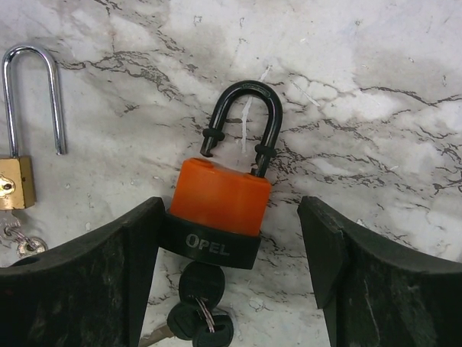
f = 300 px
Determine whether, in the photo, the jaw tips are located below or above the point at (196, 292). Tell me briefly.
In the photo, the jaw tips are above the point at (196, 292).
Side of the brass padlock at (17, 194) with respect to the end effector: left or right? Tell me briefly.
Left for the brass padlock at (17, 194).
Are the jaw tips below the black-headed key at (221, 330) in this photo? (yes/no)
No.
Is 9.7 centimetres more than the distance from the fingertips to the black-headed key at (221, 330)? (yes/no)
Yes
